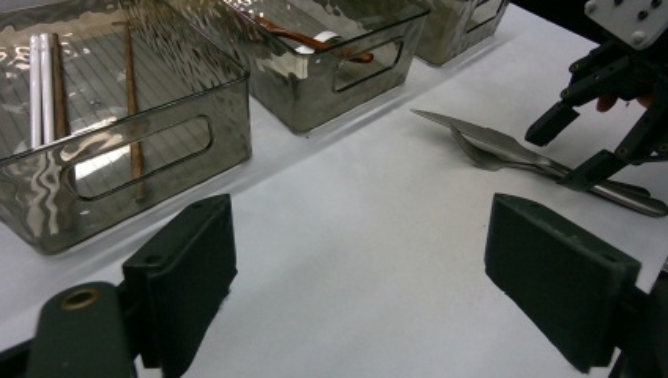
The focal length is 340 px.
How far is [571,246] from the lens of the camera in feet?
0.23

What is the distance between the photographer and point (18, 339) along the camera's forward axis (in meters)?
0.18

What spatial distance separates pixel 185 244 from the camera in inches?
2.74

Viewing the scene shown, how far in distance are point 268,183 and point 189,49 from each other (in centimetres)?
12.6

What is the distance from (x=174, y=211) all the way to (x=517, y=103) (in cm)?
35.5

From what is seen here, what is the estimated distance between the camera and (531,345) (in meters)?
0.21

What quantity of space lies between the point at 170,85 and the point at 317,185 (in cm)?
17.4

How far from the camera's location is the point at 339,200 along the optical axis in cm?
26.0

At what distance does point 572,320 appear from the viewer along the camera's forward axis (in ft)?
0.23

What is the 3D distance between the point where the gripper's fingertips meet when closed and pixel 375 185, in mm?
162

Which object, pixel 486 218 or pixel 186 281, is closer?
pixel 186 281

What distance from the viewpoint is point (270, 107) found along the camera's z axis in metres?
0.31

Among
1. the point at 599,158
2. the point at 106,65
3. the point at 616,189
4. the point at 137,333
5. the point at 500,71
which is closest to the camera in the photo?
the point at 137,333

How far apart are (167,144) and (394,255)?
0.20m

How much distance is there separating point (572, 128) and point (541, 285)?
0.35 meters

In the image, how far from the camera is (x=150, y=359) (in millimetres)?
67

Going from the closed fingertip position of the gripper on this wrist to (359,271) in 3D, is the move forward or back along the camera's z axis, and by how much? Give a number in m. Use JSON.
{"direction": "forward", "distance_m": 0.112}

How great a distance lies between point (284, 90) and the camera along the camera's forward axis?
0.899 feet

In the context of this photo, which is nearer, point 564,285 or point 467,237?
point 564,285

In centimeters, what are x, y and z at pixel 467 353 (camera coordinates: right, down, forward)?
(7.9, 9.7, 20.1)

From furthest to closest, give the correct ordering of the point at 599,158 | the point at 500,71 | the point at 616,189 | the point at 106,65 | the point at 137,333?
1. the point at 500,71
2. the point at 106,65
3. the point at 616,189
4. the point at 599,158
5. the point at 137,333

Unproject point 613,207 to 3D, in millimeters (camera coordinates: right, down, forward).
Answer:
(239, 15, 290)

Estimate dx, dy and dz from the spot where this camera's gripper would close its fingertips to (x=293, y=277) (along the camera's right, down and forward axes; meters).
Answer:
(-0.035, 0.049, 0.104)

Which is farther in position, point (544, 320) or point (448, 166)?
point (448, 166)

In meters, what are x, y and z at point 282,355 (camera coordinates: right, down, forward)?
(-0.028, 0.092, 0.189)

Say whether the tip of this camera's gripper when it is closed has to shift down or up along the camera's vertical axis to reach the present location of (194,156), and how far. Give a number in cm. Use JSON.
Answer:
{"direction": "up", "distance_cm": 2.9}

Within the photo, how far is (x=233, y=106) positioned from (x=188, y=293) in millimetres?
176
